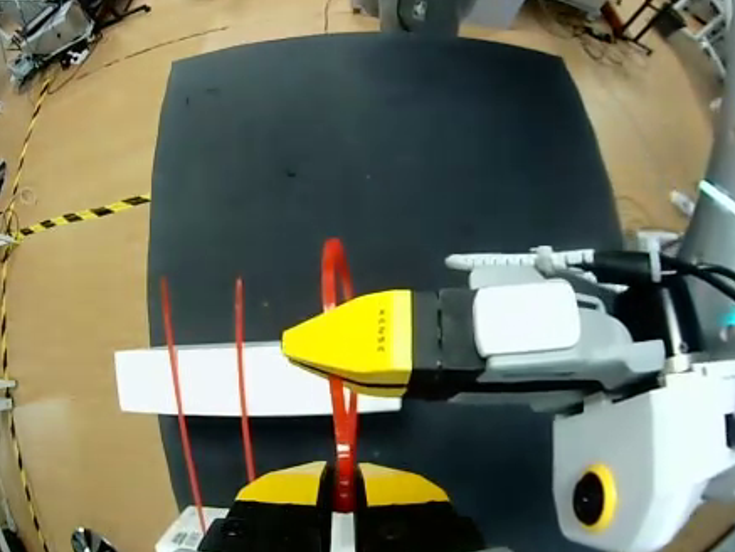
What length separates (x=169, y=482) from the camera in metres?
1.048

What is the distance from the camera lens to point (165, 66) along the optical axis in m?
1.282

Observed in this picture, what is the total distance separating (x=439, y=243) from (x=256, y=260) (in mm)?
222

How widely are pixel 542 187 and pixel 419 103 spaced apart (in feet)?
0.679

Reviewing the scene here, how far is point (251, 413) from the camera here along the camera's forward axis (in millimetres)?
285

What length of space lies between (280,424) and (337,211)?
26.6 cm

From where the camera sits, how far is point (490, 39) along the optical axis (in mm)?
1445

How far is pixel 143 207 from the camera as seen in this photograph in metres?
1.185

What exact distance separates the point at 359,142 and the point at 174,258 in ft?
0.919

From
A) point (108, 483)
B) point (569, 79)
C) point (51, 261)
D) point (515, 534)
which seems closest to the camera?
point (515, 534)

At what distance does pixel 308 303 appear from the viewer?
0.410 meters

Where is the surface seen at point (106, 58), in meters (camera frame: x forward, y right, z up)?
(1.291, -1.390, 1.263)

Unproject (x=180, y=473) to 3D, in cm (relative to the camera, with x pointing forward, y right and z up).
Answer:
(36.6, -24.3, -25.4)

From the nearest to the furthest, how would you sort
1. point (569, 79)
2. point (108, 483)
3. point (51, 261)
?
point (569, 79) < point (108, 483) < point (51, 261)

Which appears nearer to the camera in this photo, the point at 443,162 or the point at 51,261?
the point at 443,162

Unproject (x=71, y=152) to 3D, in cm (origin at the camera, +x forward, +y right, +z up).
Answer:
(120.5, -140.6, 65.2)

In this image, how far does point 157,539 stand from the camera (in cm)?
99.9

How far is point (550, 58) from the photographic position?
497 mm

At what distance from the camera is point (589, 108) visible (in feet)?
4.676

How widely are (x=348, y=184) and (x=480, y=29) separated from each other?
1.661 meters

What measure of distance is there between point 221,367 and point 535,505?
17.99 inches
